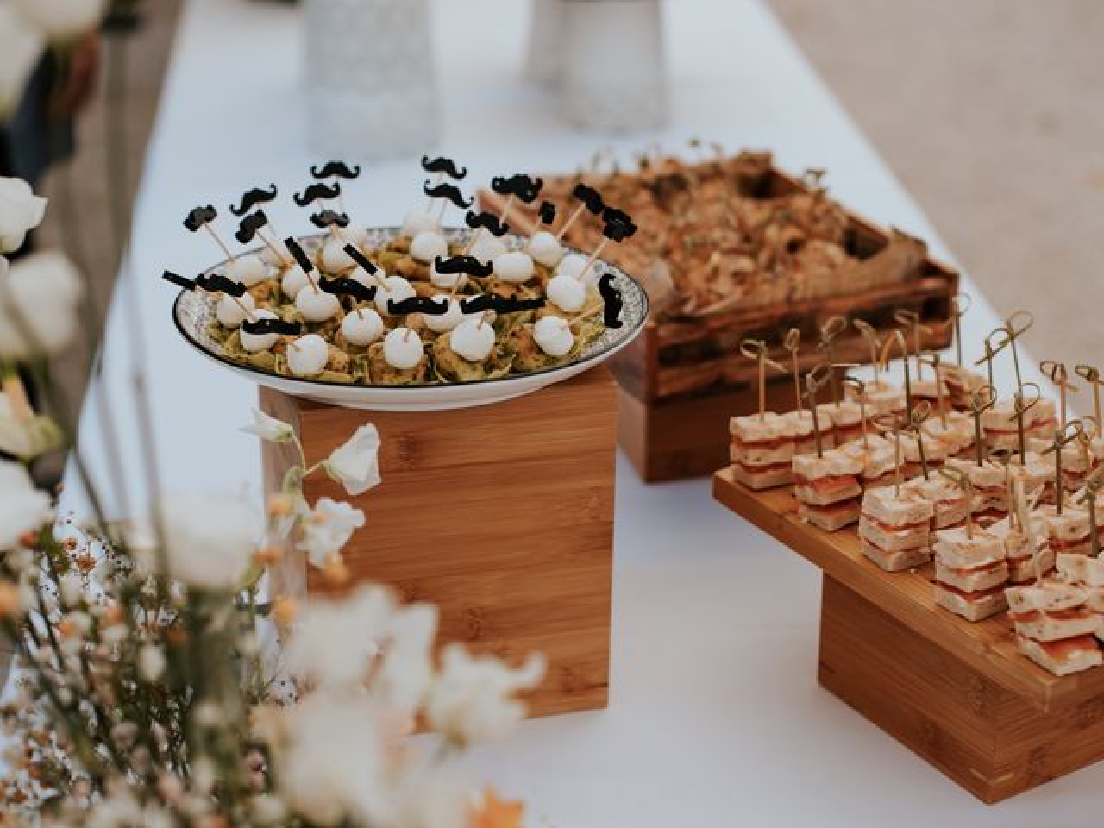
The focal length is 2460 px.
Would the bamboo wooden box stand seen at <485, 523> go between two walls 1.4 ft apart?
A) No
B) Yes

B

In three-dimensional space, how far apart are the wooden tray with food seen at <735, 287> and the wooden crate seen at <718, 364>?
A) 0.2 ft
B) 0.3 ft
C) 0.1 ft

B

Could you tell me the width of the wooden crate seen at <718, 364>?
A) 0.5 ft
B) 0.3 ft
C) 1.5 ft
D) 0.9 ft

D

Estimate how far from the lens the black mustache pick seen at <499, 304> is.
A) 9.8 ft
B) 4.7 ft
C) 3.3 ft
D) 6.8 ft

B

